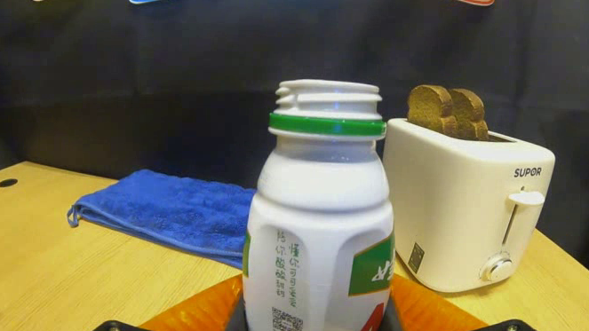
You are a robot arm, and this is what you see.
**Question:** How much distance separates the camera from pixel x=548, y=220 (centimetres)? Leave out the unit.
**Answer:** 35.5

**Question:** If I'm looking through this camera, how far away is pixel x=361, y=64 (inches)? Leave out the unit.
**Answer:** 14.1

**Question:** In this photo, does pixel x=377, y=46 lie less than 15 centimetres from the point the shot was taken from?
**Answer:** nope

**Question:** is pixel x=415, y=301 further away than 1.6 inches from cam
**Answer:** yep

